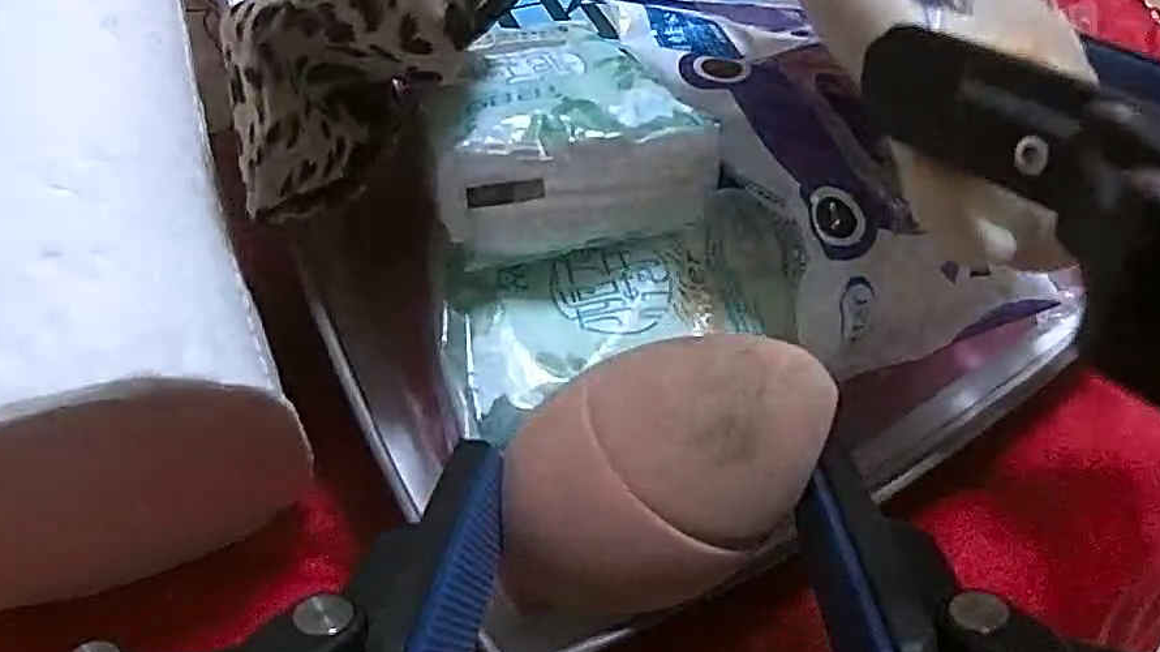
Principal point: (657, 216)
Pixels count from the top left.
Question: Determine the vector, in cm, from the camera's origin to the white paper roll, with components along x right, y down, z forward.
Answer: [-7.6, 1.6, 7.7]

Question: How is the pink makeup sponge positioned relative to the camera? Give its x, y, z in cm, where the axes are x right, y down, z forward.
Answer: [0.0, 3.0, 10.6]

